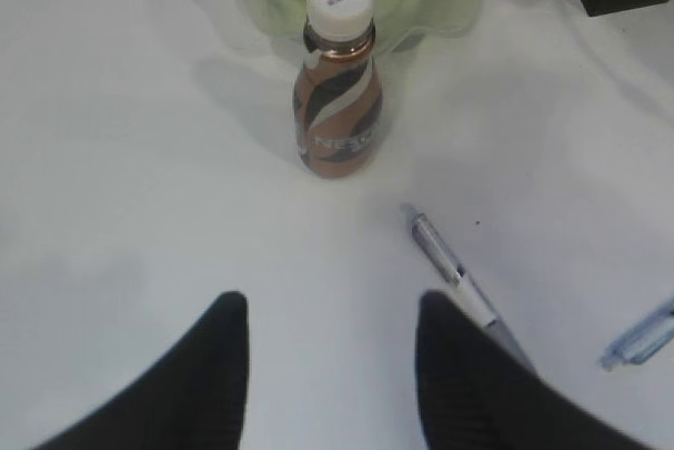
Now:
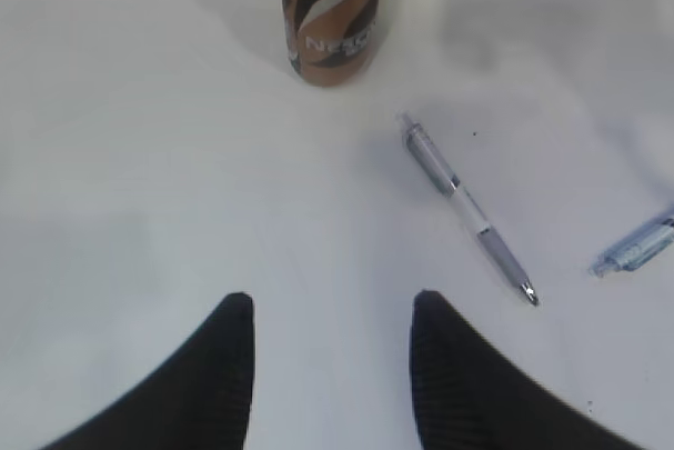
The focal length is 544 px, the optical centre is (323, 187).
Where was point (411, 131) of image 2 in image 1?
[416, 221]
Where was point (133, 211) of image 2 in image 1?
[144, 301]
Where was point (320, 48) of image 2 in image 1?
[328, 145]
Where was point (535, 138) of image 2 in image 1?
[536, 228]
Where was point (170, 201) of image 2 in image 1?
[180, 290]
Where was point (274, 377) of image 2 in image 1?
out of view
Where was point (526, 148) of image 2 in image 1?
[528, 238]
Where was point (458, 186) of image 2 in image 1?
[463, 275]
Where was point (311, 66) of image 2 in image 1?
[319, 160]
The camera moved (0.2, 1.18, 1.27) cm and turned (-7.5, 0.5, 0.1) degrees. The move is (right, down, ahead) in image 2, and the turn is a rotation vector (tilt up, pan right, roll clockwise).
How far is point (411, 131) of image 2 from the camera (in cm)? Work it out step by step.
In image 1: (416, 221)
Lens distortion: small
Corrected for the turn = (416, 221) rotated by (7.5, -0.5, -0.1) degrees = (411, 150)
Parallax in y = 150 − 131 = 19 px
Pixels from centre = 150 − 187 = -37 px
Depth = (focal length × move down − pixels from centre × move ahead) ÷ parallax = (544 × 1.18 − (-37) × 1.27) ÷ 19 = (641.92 − (-46.99)) ÷ 19 = 688.91 ÷ 19 = 36.3 cm
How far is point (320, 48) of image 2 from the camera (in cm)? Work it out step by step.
In image 1: (328, 145)
Lens distortion: small
Corrected for the turn = (328, 145) rotated by (7.5, -0.5, -0.1) degrees = (323, 72)
Parallax in y = 72 − 48 = 24 px
Pixels from centre = 72 − 187 = -115 px
Depth = (focal length × move down − pixels from centre × move ahead) ÷ parallax = (544 × 1.18 − (-115) × 1.27) ÷ 24 = (641.92 − (-146.05)) ÷ 24 = 787.97 ÷ 24 = 32.8 cm
